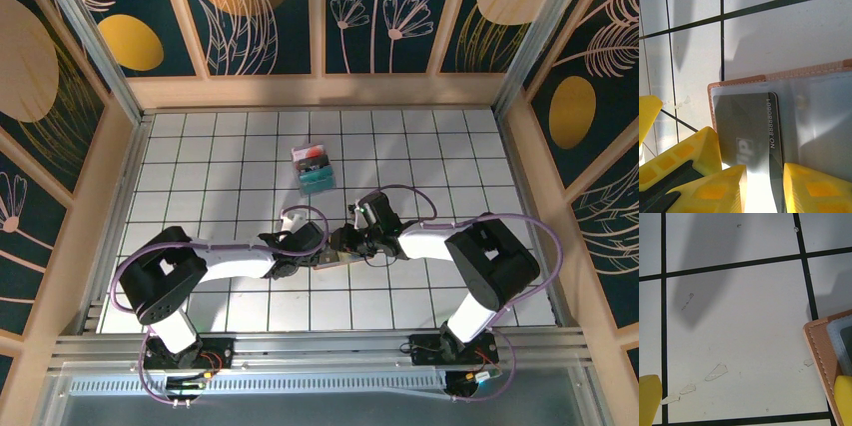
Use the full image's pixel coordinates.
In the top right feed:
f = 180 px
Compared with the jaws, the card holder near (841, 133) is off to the right.
